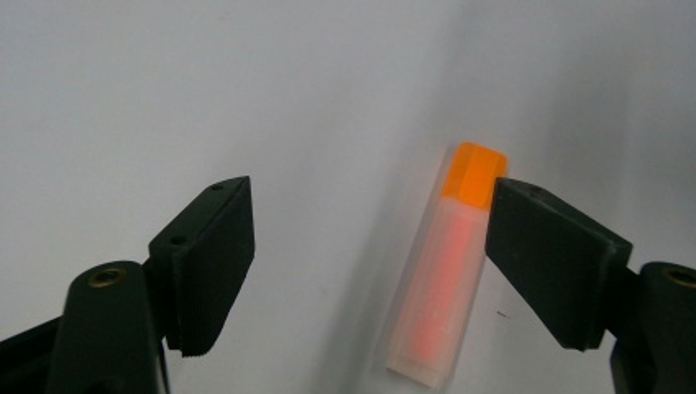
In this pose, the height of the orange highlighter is 2 centimetres.
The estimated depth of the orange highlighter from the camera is 15 centimetres.
